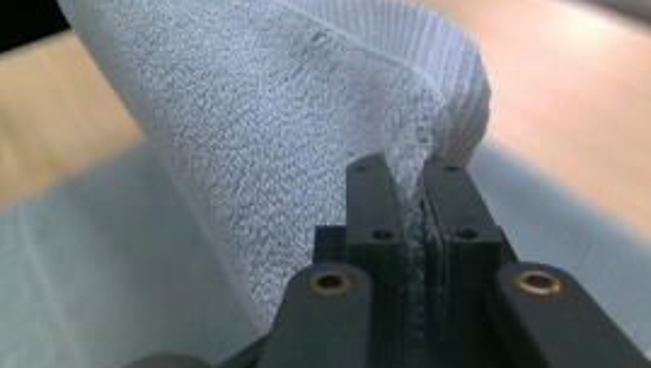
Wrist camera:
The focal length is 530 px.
farther from viewpoint the surface at (402, 144) vs the surface at (567, 207):
surface at (567, 207)
Euclidean the surface at (373, 161)–the surface at (192, 289) (centimetres):
24.7
proximity winner the surface at (192, 289) vs the surface at (187, 153):
surface at (187, 153)
